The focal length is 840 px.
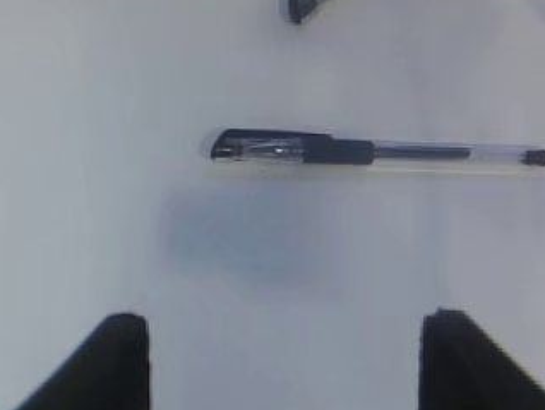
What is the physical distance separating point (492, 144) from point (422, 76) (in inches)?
1.70

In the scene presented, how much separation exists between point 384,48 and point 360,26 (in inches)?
0.56

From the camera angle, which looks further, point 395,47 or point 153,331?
point 395,47

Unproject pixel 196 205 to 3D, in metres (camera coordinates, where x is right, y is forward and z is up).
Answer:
(-0.030, 0.329, 0.000)

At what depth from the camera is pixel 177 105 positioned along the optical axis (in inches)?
13.16

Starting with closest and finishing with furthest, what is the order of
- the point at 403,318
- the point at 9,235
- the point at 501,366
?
the point at 501,366 < the point at 9,235 < the point at 403,318

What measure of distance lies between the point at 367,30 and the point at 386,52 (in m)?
0.013

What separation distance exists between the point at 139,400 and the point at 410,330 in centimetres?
24.6

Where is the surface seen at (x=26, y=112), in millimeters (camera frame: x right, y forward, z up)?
(-93, 317, 35)

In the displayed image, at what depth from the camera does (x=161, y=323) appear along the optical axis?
1.041 feet

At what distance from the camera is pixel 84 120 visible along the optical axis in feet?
1.059

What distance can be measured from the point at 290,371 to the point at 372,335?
0.121ft

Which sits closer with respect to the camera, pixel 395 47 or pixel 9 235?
pixel 9 235

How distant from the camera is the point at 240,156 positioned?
333 mm

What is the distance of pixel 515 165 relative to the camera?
0.372m

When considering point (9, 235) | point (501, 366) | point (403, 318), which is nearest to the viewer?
point (501, 366)

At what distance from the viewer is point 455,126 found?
14.46 inches

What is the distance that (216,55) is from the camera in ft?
1.124

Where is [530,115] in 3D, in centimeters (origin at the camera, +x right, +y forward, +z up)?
(11.6, 37.9, 4.0)

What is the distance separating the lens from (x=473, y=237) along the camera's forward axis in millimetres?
360

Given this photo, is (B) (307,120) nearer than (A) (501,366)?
No

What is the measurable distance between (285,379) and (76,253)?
3.63 inches

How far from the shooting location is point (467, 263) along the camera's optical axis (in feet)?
1.170
